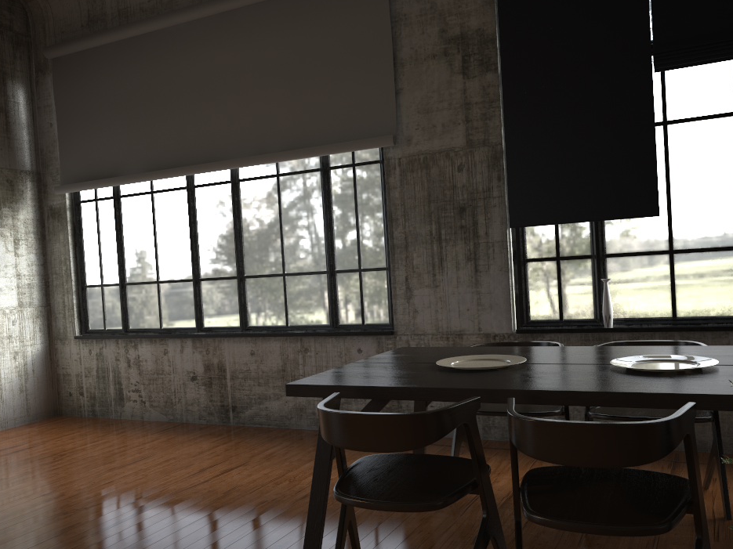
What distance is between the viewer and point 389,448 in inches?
116

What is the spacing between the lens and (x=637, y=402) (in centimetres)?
301

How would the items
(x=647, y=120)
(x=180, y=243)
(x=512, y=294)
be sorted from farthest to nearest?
(x=180, y=243)
(x=512, y=294)
(x=647, y=120)

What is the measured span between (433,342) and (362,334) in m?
0.72

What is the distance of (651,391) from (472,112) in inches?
148

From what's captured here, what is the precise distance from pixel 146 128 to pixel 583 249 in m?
4.94

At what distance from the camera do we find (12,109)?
834 cm

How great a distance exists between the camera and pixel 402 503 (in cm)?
302

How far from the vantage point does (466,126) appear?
6.23 m

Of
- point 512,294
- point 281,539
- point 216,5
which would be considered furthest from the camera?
point 216,5

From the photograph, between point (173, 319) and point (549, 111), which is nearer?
point (549, 111)

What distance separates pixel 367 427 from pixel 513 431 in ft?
2.03

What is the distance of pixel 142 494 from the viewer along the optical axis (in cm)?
523

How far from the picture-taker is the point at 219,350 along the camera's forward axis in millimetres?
7533

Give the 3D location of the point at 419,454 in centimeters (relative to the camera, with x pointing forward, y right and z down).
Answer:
(366, 28, 95)

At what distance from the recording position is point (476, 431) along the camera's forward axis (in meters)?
3.15

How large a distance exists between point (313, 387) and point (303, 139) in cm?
375

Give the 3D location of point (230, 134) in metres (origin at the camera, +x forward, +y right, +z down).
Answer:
(7.33, -1.43, -1.47)

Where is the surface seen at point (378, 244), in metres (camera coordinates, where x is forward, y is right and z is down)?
(6.76, 0.11, -0.29)

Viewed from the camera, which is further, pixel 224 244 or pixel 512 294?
pixel 224 244

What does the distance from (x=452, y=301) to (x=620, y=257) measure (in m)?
1.49

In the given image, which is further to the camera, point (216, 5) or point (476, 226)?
point (216, 5)

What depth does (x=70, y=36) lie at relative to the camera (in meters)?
8.35
